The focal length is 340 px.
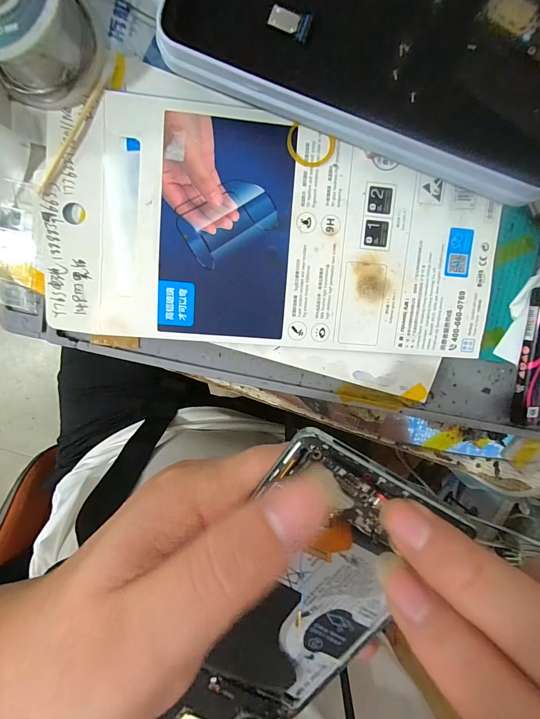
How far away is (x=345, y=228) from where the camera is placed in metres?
0.174

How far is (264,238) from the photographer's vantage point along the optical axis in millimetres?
171

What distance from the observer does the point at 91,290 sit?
0.168m

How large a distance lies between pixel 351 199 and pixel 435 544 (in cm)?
15.5

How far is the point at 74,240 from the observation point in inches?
6.49

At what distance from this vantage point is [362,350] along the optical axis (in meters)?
0.186

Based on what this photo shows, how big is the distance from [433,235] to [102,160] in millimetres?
171

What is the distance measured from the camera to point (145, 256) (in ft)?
0.543

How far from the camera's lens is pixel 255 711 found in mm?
144

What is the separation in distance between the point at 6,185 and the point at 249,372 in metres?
0.148

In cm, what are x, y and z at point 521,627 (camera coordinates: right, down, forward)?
(6.0, 6.4, 8.1)

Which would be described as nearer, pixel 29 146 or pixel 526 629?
pixel 526 629

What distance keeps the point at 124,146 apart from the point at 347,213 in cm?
11.4

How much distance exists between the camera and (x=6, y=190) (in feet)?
0.529

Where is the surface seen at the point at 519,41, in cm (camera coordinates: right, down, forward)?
(11.2, -14.3, 15.1)

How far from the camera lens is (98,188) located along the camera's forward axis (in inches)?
6.45

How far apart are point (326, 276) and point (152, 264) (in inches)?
3.48

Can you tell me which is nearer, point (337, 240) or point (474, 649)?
point (474, 649)

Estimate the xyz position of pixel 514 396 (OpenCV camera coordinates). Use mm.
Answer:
(148, 22, 204)

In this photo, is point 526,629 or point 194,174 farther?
point 194,174

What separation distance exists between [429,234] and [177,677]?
20.5 centimetres
